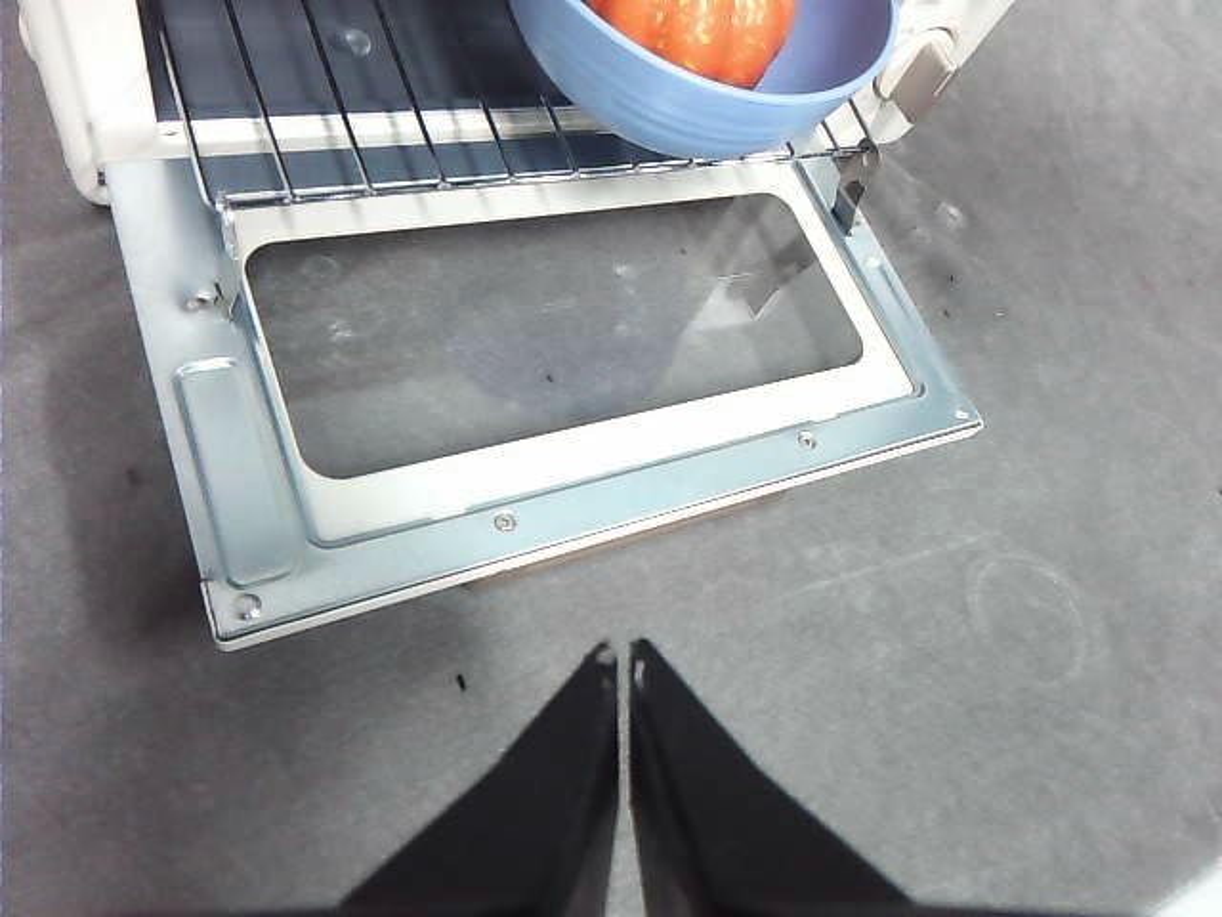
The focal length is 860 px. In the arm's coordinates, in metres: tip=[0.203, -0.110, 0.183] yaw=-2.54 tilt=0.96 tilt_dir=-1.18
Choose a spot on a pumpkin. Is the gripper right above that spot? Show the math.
Pumpkin: at (697, 29)
Where the gripper would land: (473, 855)
Error right in the picture ~ 0.031 m
Error up in the picture ~ 0.216 m
Picture right, in the arm's axes = (cos(yaw), sin(yaw)) = (cos(-2.54), sin(-2.54)) = (-0.824, -0.566)
Picture up, in the arm's axes = (-sin(yaw), cos(yaw)) = (0.566, -0.824)
Move = error right * picture right + error up * picture up = 0.031 * (-0.824, -0.566) + 0.216 * (0.566, -0.824) = (0.097, -0.196) m
Target = tip + move = (0.203, -0.110) + (0.097, -0.196) = (0.300, -0.306) m
Length of the move = sqrt(0.097**2 + (-0.196)**2) = 0.219 m
Lined up (within 0.02 m)? 0.219 >= 0.02, so no
